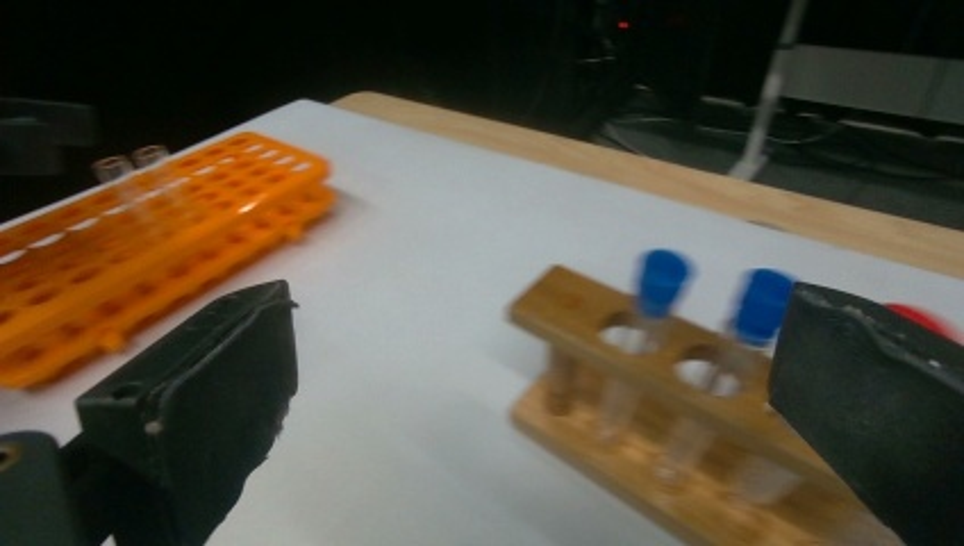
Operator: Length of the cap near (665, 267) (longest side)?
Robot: I'd guess 22 mm.
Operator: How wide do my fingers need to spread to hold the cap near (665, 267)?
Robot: Somewhere near 13 mm.
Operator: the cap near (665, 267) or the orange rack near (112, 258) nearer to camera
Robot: the cap
